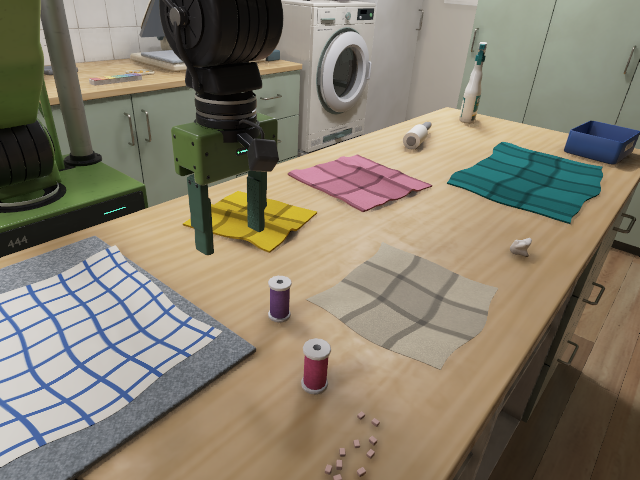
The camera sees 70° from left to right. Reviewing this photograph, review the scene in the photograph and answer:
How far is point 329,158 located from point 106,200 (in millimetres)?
572

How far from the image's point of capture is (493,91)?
285.6 centimetres

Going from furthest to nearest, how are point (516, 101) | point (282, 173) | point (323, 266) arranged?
1. point (516, 101)
2. point (282, 173)
3. point (323, 266)

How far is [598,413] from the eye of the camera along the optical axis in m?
1.682

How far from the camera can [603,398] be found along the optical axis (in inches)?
68.74

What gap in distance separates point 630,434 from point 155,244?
1.731m

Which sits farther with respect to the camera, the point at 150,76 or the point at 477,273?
the point at 150,76

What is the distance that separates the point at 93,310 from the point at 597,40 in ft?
9.105

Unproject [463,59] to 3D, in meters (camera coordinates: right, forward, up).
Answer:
(1.044, 3.335, 1.313)

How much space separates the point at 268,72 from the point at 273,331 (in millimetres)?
2064

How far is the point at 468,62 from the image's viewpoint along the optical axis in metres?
2.892

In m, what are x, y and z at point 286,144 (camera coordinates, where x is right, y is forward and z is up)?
(-0.201, 2.752, 0.573)

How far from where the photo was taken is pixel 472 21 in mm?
3204

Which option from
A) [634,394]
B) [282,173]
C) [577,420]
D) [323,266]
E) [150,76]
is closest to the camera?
[323,266]

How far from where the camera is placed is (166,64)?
2.172 m

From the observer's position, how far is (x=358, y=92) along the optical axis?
9.729 feet

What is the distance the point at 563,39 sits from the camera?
2.522m

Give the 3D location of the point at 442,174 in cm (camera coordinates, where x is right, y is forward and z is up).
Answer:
(32.1, 120.2, 17.2)

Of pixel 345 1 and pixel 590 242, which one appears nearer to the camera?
pixel 590 242

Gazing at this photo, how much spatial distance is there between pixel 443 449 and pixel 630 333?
2065 millimetres

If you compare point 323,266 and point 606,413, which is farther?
point 606,413

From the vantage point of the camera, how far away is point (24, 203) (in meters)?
0.947

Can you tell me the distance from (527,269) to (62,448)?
738 millimetres
